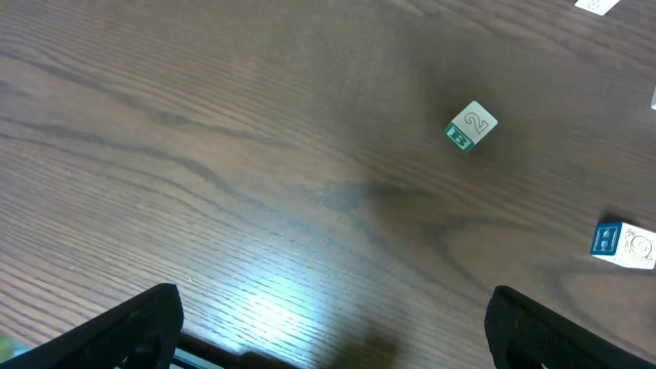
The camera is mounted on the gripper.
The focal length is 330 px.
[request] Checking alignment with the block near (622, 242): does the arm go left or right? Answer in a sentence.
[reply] Compared with the jaws, the block near (622, 242) is off to the right.
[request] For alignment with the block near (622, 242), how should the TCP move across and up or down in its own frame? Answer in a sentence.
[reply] In the gripper frame, pointing the fingers straight at the block near (622, 242) calls for a shift of 24.0 centimeters right and 8.9 centimeters down.
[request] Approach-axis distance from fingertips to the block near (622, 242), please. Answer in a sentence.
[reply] Counting only the direction the gripper points, the block near (622, 242) is ahead of the jaw tips by 15.1 centimeters.
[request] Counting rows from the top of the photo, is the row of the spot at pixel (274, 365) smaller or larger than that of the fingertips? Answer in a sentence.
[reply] The row number is larger for the spot at pixel (274, 365).
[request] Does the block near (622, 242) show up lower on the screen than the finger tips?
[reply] No.
